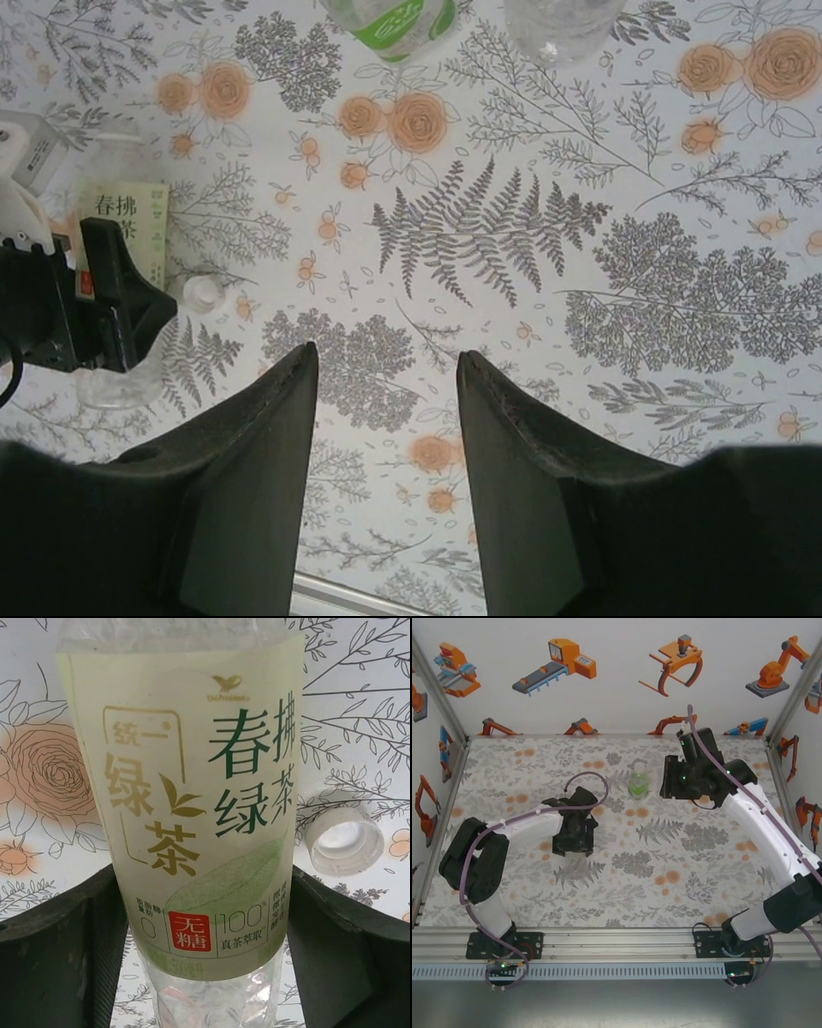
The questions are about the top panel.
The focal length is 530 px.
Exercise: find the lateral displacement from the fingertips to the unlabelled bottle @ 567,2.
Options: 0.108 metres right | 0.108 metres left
0.108 metres right
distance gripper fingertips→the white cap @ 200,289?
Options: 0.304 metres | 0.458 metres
0.304 metres
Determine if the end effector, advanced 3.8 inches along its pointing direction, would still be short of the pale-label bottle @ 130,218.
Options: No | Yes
Yes
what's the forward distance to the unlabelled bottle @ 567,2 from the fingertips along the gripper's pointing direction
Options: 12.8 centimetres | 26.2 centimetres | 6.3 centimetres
26.2 centimetres
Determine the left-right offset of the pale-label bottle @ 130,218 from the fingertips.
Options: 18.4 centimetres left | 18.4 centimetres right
18.4 centimetres left
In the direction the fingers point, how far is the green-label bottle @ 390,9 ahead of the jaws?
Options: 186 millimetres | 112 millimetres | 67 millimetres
186 millimetres
